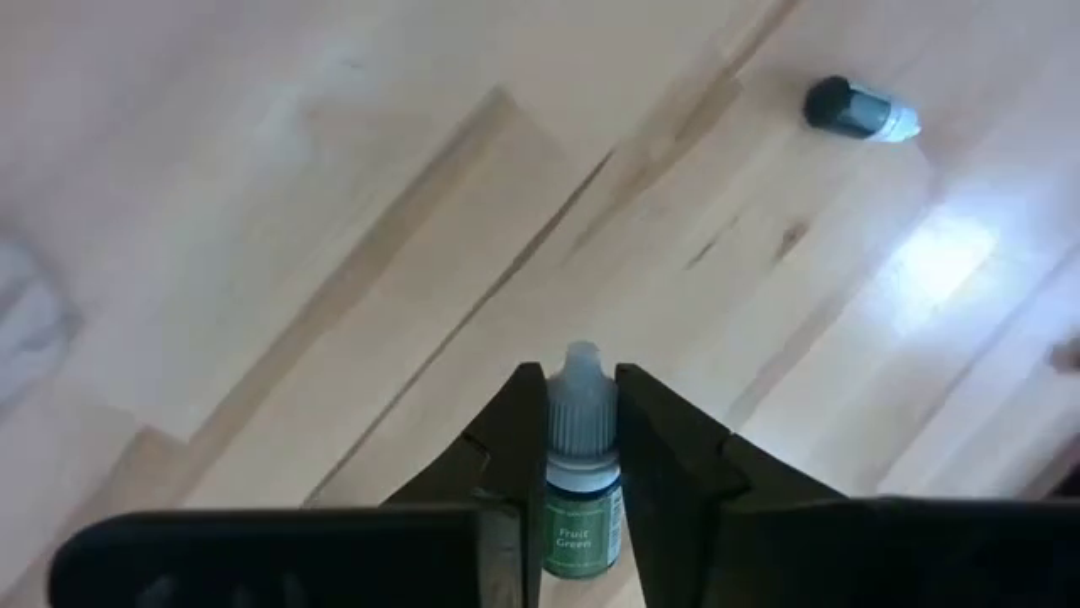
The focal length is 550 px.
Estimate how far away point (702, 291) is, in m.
0.217
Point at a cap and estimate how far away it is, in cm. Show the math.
Pixel: (583, 394)
Opposite edges: (582, 342), (582, 456)
Size in pixels = 456 - 342 = 114 px
Actual size: about 2.0 cm
Depth = focal length * actual size / size in pixels = 550 * 2.0 / 114 = 9.6 cm
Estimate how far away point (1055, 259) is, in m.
0.272
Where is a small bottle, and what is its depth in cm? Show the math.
Pixel: (849, 110)
Opposite edges: (856, 137), (869, 90)
Size in pixels = sqrt((869 - 856)^2 + (137 - 90)^2) = 49 px
Actual size: about 1.6 cm
Depth = focal length * actual size / size in pixels = 550 * 1.6 / 49 = 18.0 cm
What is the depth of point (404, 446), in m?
0.199
